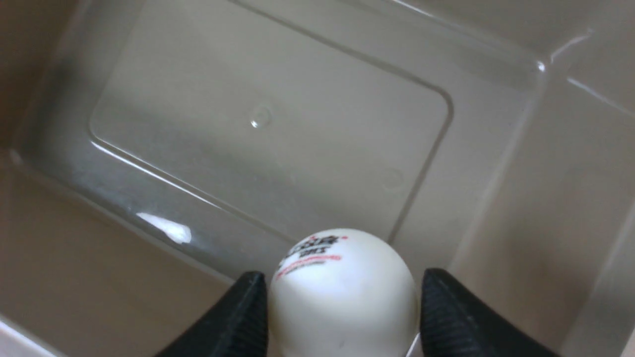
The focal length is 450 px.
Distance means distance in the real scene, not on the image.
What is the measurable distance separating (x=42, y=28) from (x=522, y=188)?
0.25m

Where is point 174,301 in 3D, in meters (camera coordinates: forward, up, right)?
(0.194, -0.049, -0.065)

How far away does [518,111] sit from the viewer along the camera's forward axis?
0.689ft

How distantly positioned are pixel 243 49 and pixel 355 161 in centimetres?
8.2

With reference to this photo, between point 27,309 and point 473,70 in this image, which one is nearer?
point 27,309

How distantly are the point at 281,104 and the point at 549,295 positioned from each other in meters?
0.15

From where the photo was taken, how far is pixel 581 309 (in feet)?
0.42

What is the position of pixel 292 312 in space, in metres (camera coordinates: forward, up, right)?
(0.106, -0.030, -0.008)

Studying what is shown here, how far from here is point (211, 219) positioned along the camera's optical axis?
0.23 m

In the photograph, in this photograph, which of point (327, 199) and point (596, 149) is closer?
point (596, 149)

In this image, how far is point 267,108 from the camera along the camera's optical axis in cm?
22.7

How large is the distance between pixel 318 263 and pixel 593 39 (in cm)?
15.6

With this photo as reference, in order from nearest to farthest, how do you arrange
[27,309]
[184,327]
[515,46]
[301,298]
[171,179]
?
1. [301,298]
2. [27,309]
3. [184,327]
4. [515,46]
5. [171,179]

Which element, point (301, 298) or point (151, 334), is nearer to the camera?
point (301, 298)

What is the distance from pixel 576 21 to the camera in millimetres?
186

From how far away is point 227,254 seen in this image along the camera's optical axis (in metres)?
0.23

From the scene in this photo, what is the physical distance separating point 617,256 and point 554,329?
0.03 m

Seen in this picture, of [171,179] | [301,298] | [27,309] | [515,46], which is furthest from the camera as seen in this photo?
[171,179]

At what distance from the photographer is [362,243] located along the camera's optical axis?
0.375 ft

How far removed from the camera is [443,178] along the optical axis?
21.3 centimetres

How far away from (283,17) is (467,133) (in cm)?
10.8

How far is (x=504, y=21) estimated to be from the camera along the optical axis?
0.21 meters

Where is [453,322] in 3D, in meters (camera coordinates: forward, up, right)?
(0.089, -0.027, 0.025)
